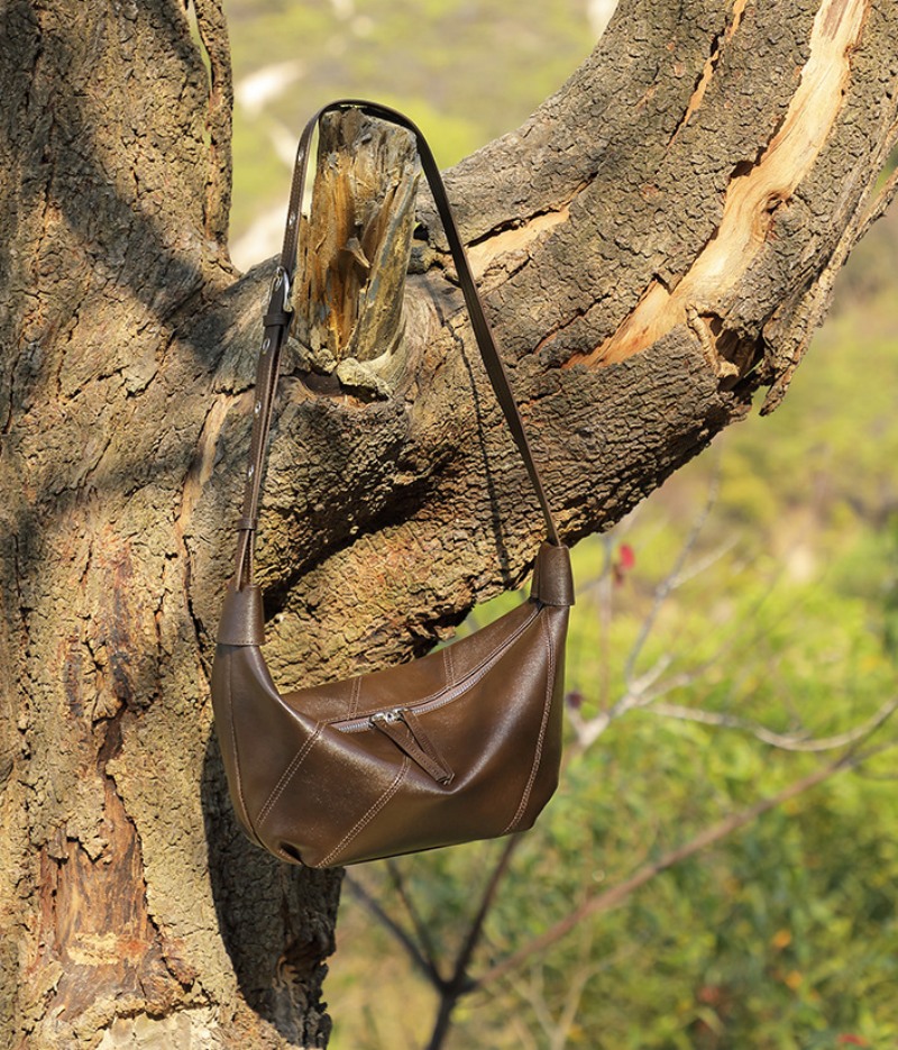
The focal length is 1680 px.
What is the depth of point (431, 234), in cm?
137.3
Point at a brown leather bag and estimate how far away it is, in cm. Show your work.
Position in the image: (409, 712)
Edge pixels: (375, 106), (397, 852)
Apparent size = √((397 − 375)² + (852 − 106)²) = 746 px
Actual size ≈ 56.7 cm
Distance = focal length × actual size / apparent size = 1680 × 56.7 / 746 = 127.7 cm
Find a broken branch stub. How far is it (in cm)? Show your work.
Position in the image: (356, 248)
Edge pixels: (345, 383), (367, 118)
Apparent size = √((367 − 345)² + (383 − 118)²) = 266 px
Actual size ≈ 19.3 cm
Distance = focal length × actual size / apparent size = 1680 × 19.3 / 266 = 121.9 cm
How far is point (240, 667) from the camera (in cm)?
123.7
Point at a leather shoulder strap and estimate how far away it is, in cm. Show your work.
Position in the image: (282, 328)
Edge pixels: (248, 584), (400, 112)
Apparent size = √((400 − 248)² + (584 − 112)²) = 496 px
Actual size ≈ 37.3 cm
Distance = focal length × actual size / apparent size = 1680 × 37.3 / 496 = 126.3 cm
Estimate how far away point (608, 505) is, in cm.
141.7
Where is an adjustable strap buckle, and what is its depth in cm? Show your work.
Position in the image: (278, 302)
Edge pixels: (276, 327), (282, 266)
Apparent size = √((282 − 276)² + (327 − 266)²) = 61 px
Actual size ≈ 4.6 cm
Distance = focal length × actual size / apparent size = 1680 × 4.6 / 61 = 126.7 cm
